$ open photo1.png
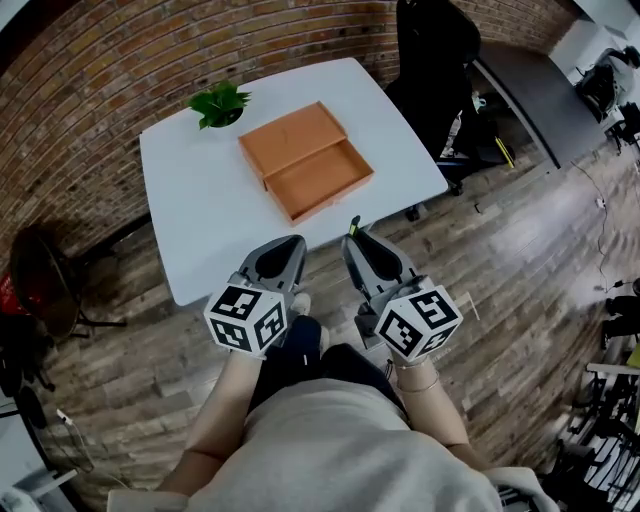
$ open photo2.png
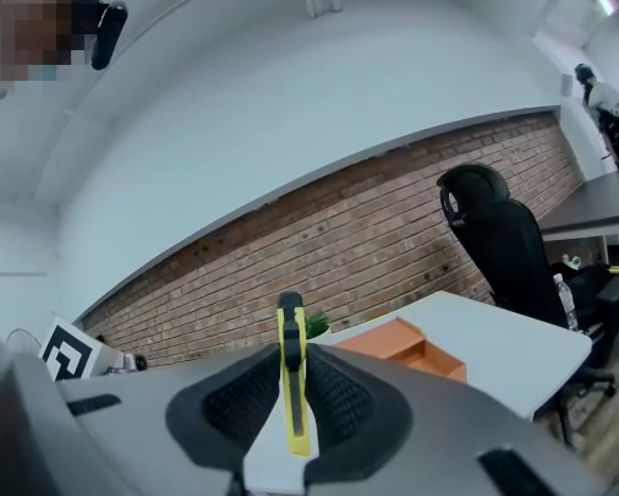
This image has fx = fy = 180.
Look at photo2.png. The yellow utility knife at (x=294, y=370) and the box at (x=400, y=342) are 351 mm apart.
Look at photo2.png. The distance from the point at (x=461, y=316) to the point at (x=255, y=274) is 884 mm.
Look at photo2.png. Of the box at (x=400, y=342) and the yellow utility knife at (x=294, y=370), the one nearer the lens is the yellow utility knife.
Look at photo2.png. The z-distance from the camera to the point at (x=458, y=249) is 810 mm.
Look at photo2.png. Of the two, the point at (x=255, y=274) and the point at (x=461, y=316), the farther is the point at (x=255, y=274).
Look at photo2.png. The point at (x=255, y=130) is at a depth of 850 mm.
